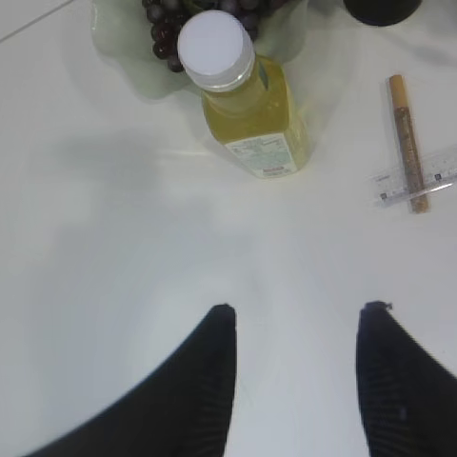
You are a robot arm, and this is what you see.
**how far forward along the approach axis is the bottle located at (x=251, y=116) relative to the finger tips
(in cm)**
20.9 cm.

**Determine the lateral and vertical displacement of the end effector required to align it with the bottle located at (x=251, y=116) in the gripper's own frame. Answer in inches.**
1.1 in to the left and 0.9 in up.

